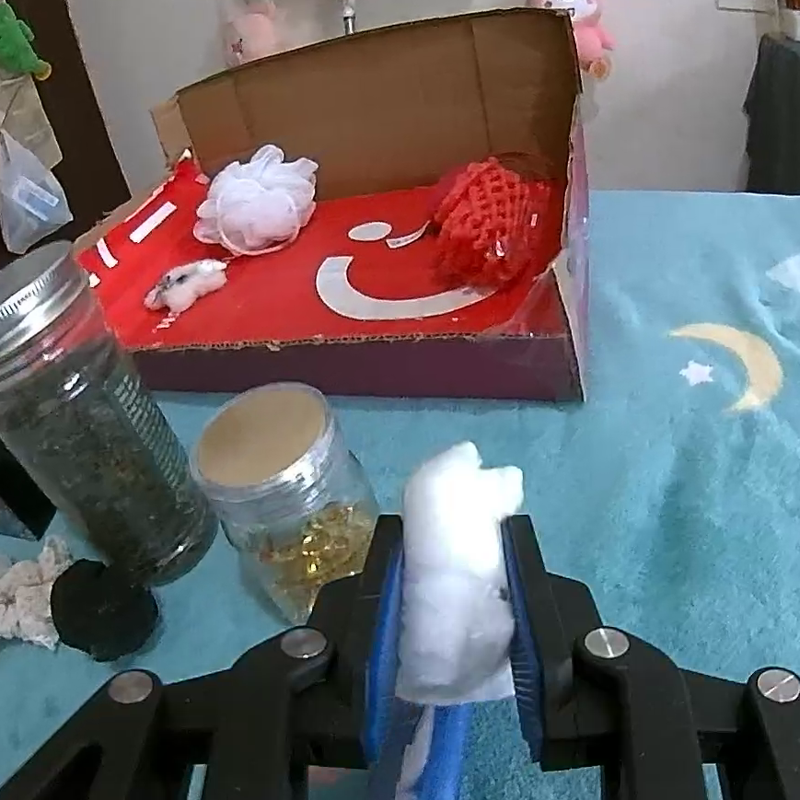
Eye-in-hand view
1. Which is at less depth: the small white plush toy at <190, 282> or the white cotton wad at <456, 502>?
white cotton wad
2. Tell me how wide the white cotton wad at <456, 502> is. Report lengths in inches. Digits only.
0.7
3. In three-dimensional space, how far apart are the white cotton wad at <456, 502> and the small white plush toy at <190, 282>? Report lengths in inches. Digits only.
13.1
